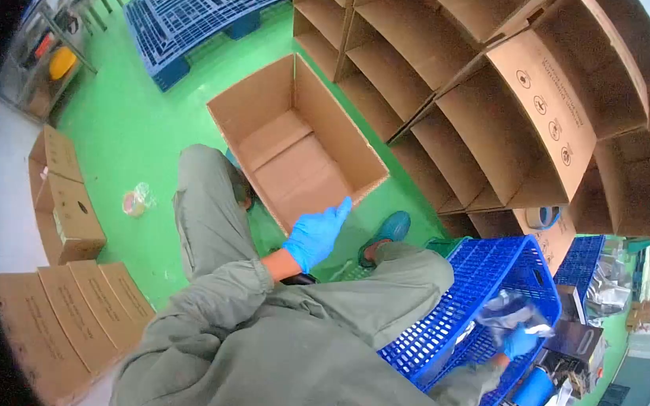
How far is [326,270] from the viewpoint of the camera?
943mm

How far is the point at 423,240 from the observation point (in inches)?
39.33

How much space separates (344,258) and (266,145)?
0.522 meters

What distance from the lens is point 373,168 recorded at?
767 mm

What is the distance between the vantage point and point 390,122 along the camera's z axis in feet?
2.913

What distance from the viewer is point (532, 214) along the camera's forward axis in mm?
523

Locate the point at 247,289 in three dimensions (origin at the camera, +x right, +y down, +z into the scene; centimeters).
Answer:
(-12.6, 13.8, 35.7)

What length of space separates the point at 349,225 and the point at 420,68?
2.035ft

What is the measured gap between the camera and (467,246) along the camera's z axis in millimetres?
720

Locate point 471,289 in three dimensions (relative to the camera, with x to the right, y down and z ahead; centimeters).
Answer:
(37.7, 23.3, 52.2)

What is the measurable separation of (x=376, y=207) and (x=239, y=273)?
27.42 inches

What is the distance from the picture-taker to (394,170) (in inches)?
38.62

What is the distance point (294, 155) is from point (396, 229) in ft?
1.593

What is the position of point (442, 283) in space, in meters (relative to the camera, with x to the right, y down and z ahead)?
(0.253, 0.180, 0.467)

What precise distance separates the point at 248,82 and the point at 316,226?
0.356m

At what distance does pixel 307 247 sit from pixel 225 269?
0.484 ft

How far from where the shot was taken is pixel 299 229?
17.46 inches

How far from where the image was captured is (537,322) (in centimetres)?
41.1
